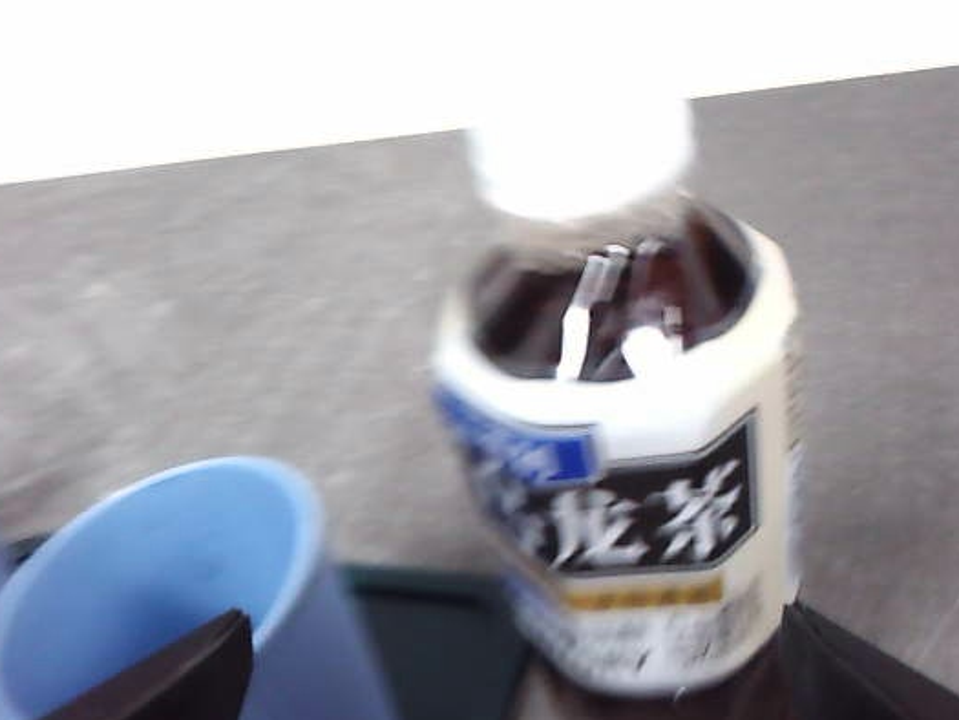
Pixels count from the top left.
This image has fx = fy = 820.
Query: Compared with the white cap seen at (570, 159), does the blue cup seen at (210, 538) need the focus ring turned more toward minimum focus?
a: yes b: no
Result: b
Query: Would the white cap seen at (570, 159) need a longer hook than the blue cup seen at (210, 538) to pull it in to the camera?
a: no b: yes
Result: a
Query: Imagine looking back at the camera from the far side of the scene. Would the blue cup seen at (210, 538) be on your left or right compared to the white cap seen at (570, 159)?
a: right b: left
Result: a
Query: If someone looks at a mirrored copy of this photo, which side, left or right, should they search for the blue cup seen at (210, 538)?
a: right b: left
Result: a
